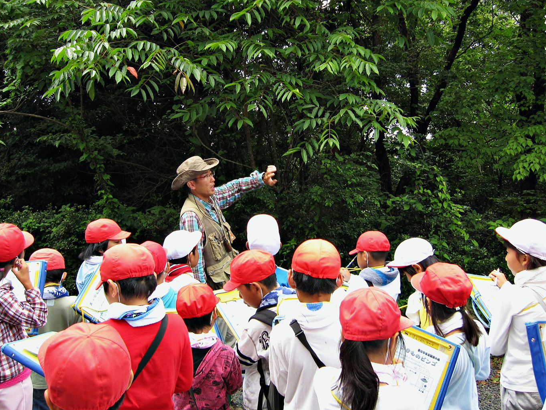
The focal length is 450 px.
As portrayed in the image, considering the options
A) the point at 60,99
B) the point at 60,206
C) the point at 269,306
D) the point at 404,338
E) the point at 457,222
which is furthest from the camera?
the point at 60,206

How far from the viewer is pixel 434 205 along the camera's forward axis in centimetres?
597

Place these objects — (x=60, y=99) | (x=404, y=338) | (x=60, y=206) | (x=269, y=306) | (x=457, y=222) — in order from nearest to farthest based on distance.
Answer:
(x=404, y=338) < (x=269, y=306) < (x=457, y=222) < (x=60, y=99) < (x=60, y=206)

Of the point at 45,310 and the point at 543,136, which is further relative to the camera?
the point at 543,136

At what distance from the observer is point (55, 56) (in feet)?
13.9

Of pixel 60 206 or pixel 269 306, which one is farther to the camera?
pixel 60 206

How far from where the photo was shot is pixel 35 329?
350 cm

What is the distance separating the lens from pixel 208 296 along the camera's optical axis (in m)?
2.45

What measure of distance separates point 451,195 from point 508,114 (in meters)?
2.21

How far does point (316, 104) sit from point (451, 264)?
3025mm

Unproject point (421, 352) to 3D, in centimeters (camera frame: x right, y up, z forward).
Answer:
(67, -67, 208)

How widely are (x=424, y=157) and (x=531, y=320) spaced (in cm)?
441

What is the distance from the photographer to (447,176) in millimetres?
8724

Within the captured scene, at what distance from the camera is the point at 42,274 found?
11.1ft

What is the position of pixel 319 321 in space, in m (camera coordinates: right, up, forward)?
(0.22, -0.55, 2.15)

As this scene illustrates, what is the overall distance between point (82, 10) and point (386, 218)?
4918 millimetres

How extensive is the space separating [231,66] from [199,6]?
779 millimetres

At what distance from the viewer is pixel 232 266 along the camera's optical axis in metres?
2.68

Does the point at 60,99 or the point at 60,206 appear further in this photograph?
the point at 60,206

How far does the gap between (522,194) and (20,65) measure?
790cm

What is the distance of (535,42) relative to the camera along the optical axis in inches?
270

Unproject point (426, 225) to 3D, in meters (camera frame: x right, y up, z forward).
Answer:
(2.09, -0.27, 6.15)

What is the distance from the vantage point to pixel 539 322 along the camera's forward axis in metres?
2.15
